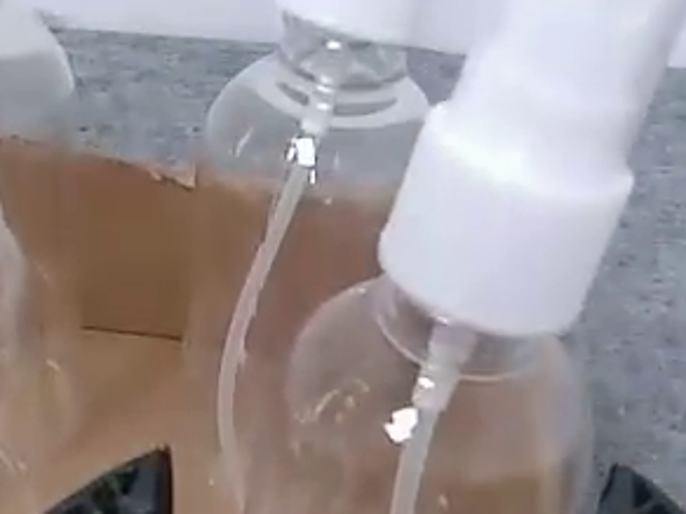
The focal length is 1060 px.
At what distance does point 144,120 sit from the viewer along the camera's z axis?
38.6cm

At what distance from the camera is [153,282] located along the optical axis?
28.0cm

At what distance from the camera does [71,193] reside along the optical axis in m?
0.258

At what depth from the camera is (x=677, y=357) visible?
0.301m

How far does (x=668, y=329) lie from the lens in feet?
1.016

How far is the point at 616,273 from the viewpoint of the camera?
0.328 metres

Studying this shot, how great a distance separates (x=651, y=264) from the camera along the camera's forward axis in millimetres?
331

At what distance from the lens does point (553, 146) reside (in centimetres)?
10.4
